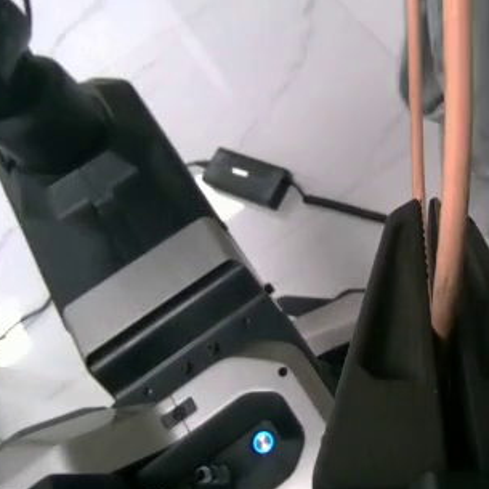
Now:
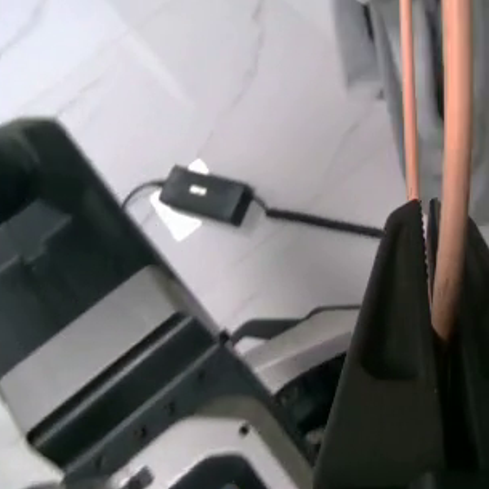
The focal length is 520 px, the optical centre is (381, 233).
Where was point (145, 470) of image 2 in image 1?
[189, 401]
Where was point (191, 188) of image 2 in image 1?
[233, 170]
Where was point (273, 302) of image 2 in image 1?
[305, 283]
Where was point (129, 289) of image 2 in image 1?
[185, 236]
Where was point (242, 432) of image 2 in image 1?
[281, 374]
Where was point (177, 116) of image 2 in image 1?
[225, 101]
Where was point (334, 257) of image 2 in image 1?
[365, 245]
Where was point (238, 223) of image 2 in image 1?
[275, 207]
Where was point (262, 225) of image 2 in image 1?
[298, 210]
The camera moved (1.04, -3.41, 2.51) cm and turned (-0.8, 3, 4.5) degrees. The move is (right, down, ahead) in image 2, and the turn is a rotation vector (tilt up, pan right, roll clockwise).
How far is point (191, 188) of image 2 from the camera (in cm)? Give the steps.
Match in image 1: (233, 170)
Lens distortion: small
Corrected for the turn = (233, 170) rotated by (0.8, -3, -4.5) degrees = (198, 175)
Parallax in y = 175 − 188 = -13 px
Pixels from centre = 175 − 233 = -58 px
Depth = (focal length × move down − pixels from centre × move ahead) ÷ parallax = (520 × (-3.41) − (-58) × 2.51) ÷ (-13) = (-1773.2 − (-145.58)) ÷ (-13) = -1627.62 ÷ (-13) = 125.2 cm
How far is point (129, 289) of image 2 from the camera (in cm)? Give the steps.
Match in image 1: (185, 236)
Lens distortion: small
Corrected for the turn = (185, 236) rotated by (0.8, -3, -4.5) degrees = (154, 246)
Parallax in y = 246 − 289 = -43 px
Pixels from centre = 246 − 233 = 13 px
Depth = (focal length × move down − pixels from centre × move ahead) ÷ parallax = (520 × (-3.41) − 13 × 2.51) ÷ (-43) = (-1773.2 − 32.63) ÷ (-43) = -1805.83 ÷ (-43) = 42.0 cm
